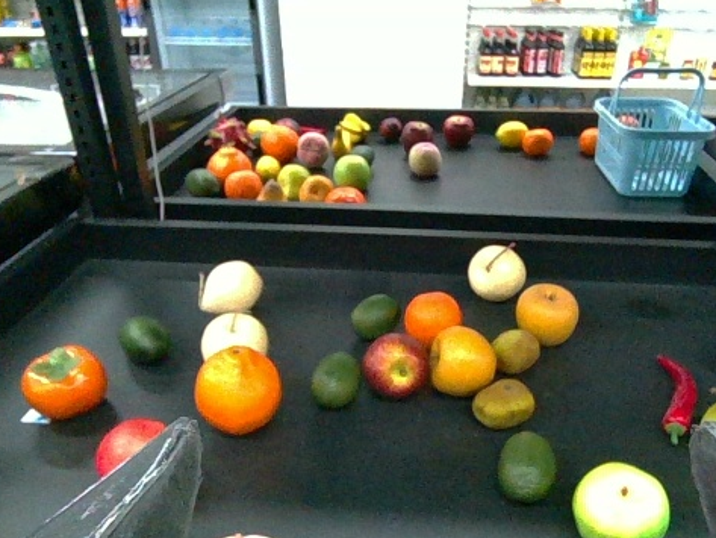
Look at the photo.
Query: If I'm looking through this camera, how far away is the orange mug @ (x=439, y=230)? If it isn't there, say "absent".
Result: absent
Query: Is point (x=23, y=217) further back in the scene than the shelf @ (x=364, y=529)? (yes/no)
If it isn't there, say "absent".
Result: Yes
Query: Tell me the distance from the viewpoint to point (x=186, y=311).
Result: Approx. 94.5 centimeters
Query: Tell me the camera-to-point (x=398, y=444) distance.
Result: Approx. 67.2 centimeters
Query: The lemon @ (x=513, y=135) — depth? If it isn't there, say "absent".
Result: Approx. 165.3 centimeters
